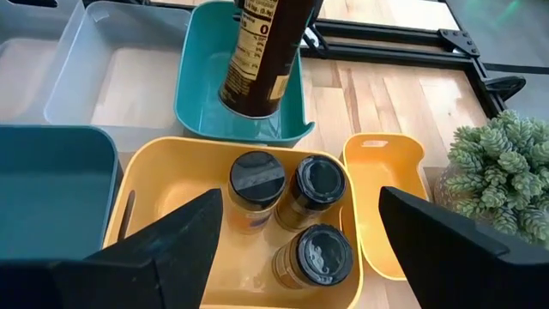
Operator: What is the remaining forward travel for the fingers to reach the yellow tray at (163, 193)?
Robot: ~17.2 cm
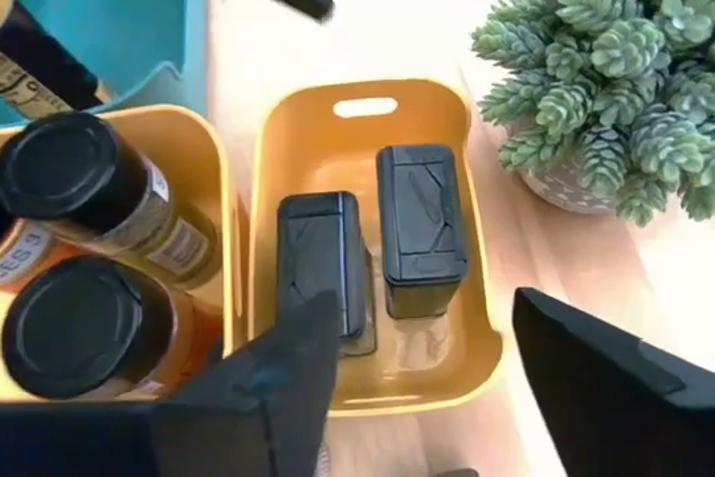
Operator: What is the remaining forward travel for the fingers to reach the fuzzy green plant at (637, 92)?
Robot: ~6.7 cm
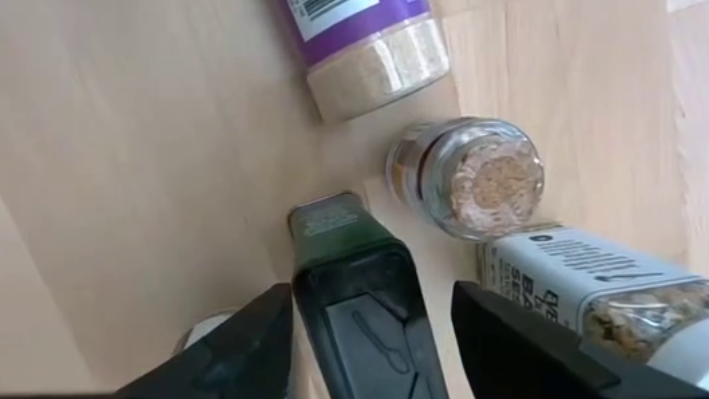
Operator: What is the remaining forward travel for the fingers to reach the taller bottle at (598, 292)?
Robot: ~1.7 cm
